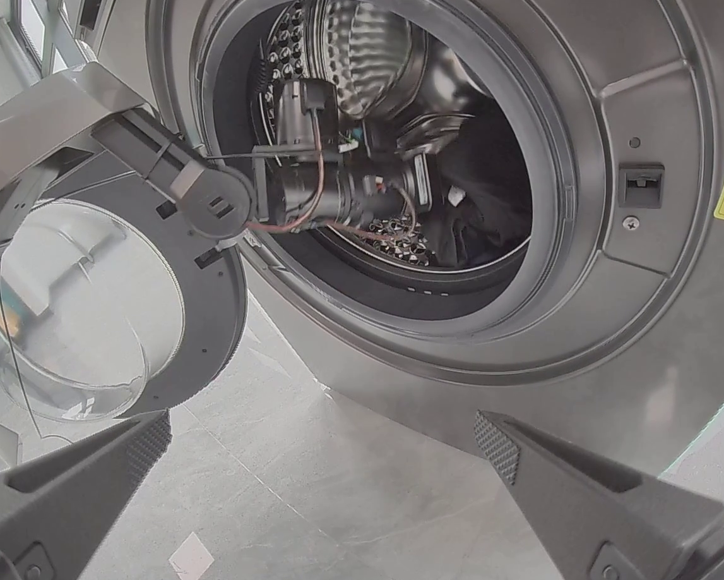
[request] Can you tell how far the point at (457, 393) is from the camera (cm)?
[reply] Roughly 36.2cm.
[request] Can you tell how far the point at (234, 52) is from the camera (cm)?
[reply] Roughly 19.6cm.
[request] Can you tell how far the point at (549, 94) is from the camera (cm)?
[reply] Roughly 12.0cm.
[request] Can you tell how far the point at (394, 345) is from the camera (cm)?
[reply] Roughly 38.0cm.
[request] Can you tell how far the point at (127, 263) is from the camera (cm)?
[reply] Roughly 31.6cm.
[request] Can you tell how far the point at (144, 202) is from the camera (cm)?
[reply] Roughly 30.2cm.
